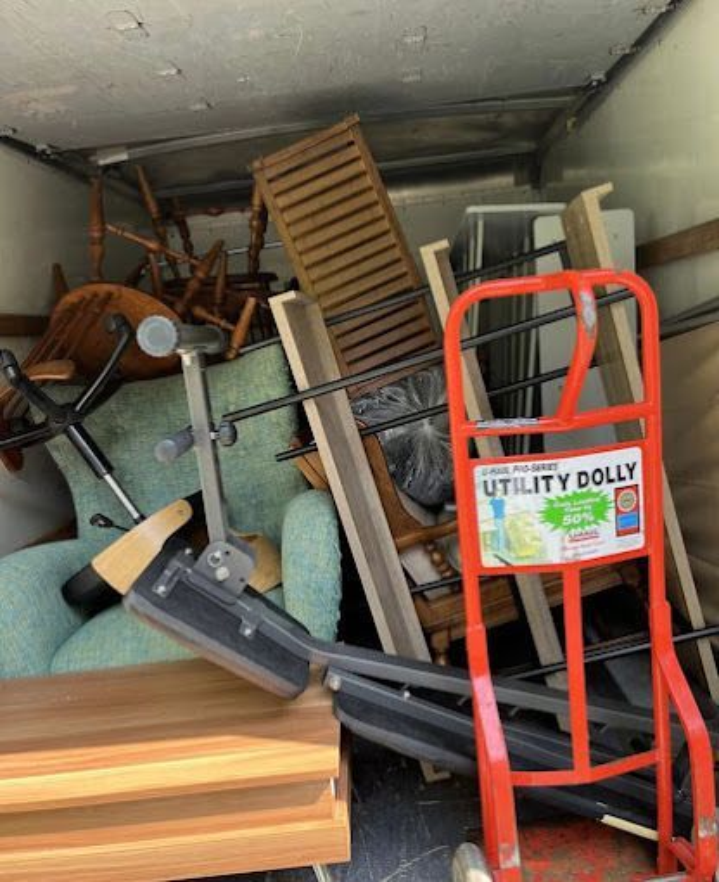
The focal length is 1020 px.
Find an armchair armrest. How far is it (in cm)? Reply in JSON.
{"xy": [311, 562], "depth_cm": 240.0}
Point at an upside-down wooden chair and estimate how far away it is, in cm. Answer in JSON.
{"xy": [204, 286], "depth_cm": 336.1}
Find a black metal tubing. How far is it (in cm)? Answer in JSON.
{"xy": [415, 362], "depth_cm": 251.1}
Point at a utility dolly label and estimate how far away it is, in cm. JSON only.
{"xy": [560, 509], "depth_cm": 200.6}
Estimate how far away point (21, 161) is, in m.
3.192
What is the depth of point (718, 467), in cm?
256.7
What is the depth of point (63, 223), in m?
3.480
